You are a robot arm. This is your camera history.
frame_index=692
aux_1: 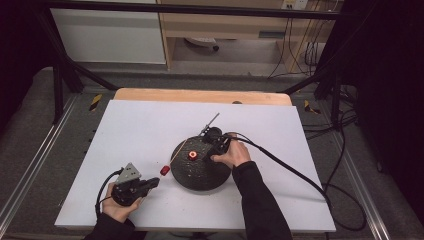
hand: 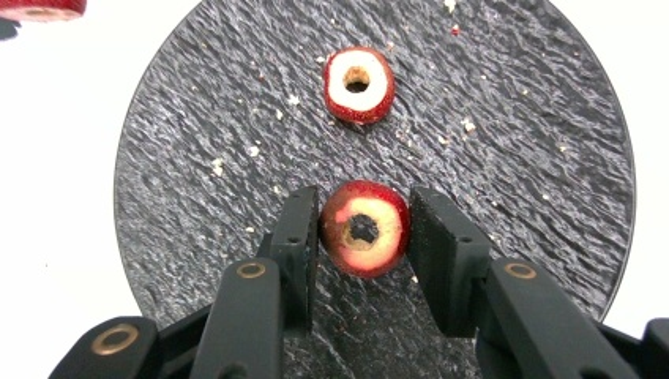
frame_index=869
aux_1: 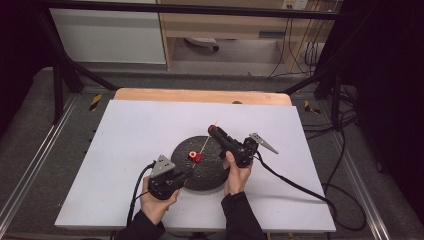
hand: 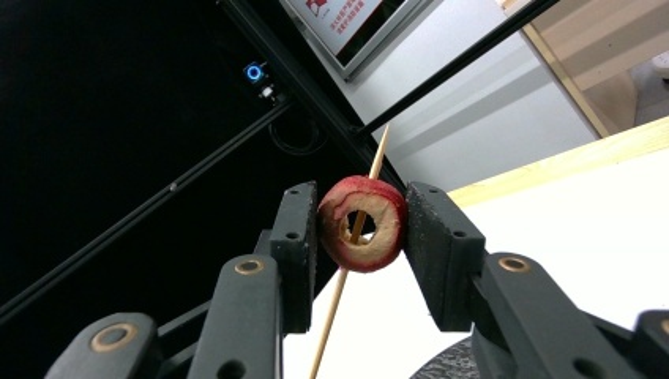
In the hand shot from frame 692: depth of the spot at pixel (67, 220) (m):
0.175
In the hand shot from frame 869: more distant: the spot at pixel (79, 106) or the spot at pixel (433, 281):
spot at pixel (79, 106)
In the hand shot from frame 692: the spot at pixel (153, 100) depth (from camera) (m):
0.152
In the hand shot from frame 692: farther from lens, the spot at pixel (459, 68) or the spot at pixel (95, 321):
spot at pixel (95, 321)
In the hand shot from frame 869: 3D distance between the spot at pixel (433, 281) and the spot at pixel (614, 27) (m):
1.443
